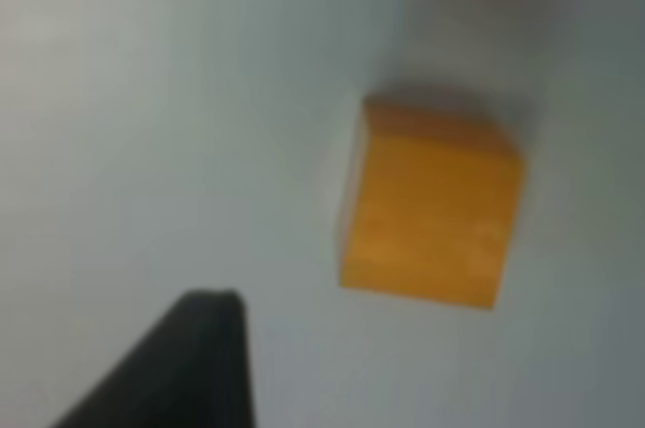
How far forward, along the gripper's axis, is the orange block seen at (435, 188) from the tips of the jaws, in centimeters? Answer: 15.2
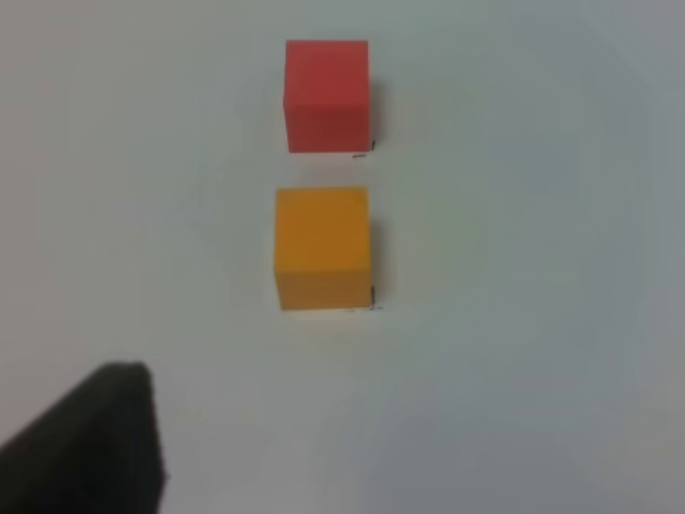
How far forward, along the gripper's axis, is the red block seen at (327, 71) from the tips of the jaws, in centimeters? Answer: 30.8
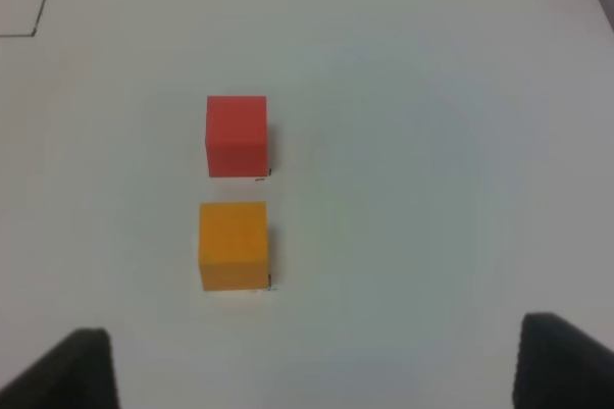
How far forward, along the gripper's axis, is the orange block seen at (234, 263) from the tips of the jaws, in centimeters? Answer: 21.8
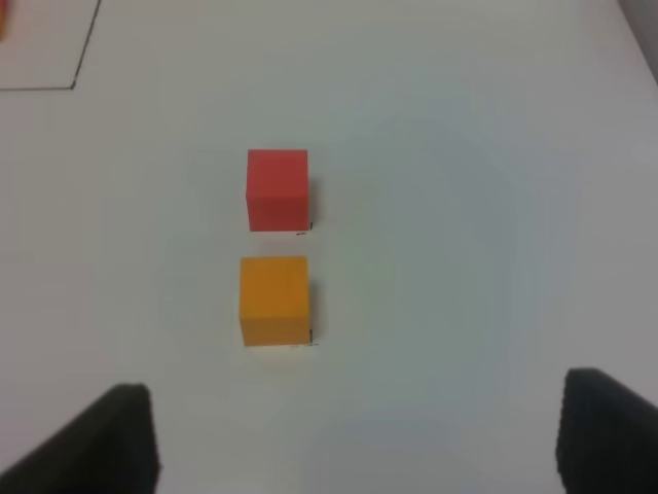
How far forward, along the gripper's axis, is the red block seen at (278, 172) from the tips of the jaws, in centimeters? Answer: 30.8
